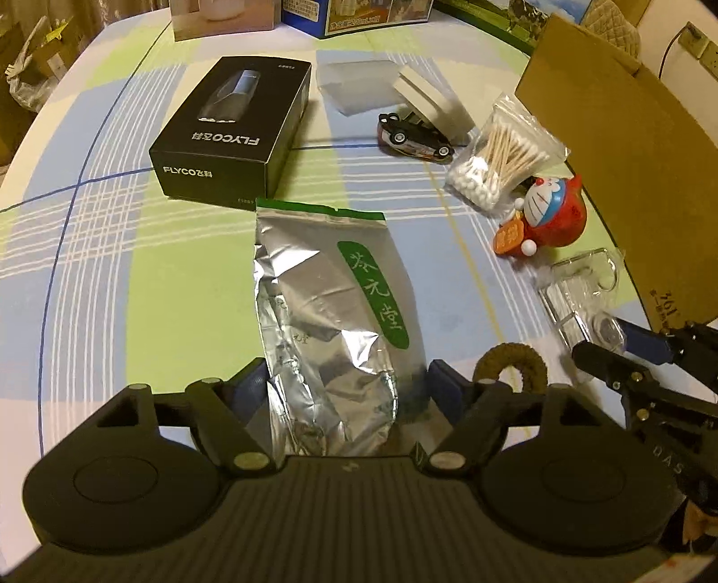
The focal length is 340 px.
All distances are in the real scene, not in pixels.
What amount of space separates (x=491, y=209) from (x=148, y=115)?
0.302 metres

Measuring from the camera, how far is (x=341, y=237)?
0.513 feet

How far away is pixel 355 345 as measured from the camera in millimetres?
126

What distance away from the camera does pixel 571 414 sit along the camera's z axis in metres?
0.074

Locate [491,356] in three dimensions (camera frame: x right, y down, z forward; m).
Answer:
(0.077, 0.039, 0.169)

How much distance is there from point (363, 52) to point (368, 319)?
0.338 meters

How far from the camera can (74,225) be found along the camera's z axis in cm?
18.2

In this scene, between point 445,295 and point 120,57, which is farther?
point 120,57

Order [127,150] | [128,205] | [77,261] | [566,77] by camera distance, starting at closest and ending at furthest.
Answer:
[77,261] < [128,205] < [127,150] < [566,77]

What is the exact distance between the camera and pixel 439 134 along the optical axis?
23.5 cm

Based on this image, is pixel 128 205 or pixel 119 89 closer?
pixel 128 205

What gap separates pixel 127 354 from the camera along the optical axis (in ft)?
0.501

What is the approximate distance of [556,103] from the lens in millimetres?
269

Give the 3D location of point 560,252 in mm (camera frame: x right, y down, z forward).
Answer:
(164, -25, 225)

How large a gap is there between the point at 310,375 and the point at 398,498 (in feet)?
0.248

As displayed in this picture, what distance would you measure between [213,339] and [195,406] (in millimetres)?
90

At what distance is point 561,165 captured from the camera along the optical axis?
0.923 feet

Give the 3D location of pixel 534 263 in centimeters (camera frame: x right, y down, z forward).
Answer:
(13.3, -1.5, 21.5)

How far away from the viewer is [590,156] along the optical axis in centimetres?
24.6

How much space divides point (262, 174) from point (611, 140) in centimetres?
29.7

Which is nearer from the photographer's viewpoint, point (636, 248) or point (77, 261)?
point (77, 261)

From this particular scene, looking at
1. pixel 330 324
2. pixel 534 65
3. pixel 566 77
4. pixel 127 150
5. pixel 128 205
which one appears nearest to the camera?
pixel 330 324

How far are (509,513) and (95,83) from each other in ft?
1.587
